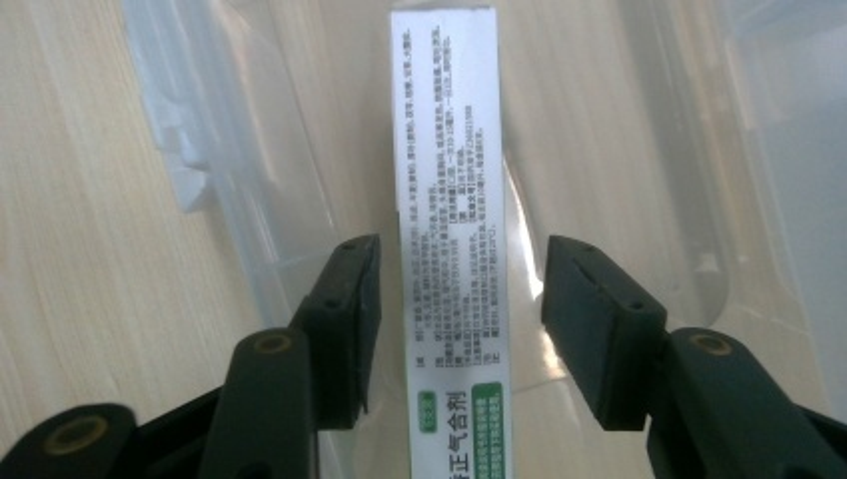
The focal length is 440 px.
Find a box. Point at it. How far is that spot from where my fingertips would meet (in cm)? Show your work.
Where the fingertips would meet: at (457, 264), depth ≈ 11.2 cm
Box: at (446, 150), depth ≈ 11.1 cm
Forward = object depth − fingertip depth = 11.1 − 11.2 = -0.1 cm
Right of the fingertips ≈ -0.3 cm
Down from the fingertips ≈ -2.9 cm
Total distance = √(forward² + right² + down²) = √((-0.1)² + (-0.3)² + (-2.9)²) = 2.9 cm
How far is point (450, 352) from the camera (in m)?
0.114
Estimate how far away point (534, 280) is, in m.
0.213
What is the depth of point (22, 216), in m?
0.203
